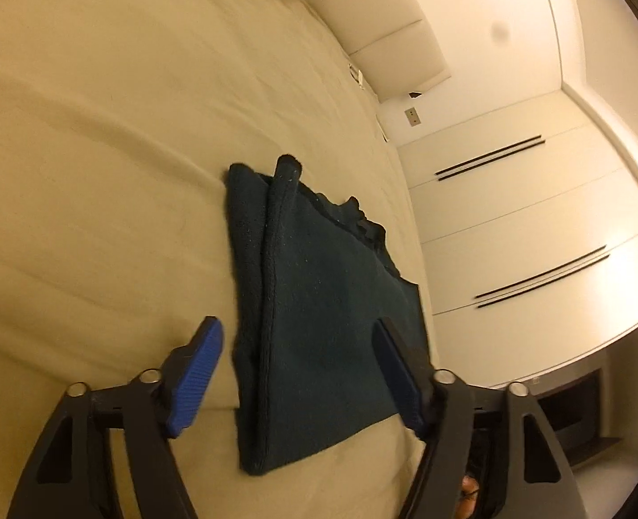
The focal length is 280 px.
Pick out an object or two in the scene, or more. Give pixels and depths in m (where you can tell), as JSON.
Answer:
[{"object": "beige bed sheet", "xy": [82, 185], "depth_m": 0.101}, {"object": "dark teal knitted garment", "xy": [327, 319]}]

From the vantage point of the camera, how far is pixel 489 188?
154.0 centimetres

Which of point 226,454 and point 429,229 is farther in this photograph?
point 429,229

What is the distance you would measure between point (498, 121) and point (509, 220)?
766 millimetres

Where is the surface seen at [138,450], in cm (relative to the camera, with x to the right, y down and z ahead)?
(-4.2, 4.7, 4.3)

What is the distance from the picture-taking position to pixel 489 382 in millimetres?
1307

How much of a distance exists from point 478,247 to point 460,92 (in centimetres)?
108.7

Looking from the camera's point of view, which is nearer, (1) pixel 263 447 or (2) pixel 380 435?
(1) pixel 263 447

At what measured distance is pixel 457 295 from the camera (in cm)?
154.6

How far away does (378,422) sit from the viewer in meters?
0.33

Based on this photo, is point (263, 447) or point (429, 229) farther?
point (429, 229)

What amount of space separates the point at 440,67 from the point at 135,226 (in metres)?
1.81

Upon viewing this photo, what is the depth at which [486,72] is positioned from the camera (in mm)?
1299

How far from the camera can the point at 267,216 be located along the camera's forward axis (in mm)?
218

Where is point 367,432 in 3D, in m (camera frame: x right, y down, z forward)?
(0.065, 0.219, 0.295)

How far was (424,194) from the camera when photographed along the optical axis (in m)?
1.79

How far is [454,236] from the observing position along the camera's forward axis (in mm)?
1626

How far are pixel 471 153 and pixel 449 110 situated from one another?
35.5cm
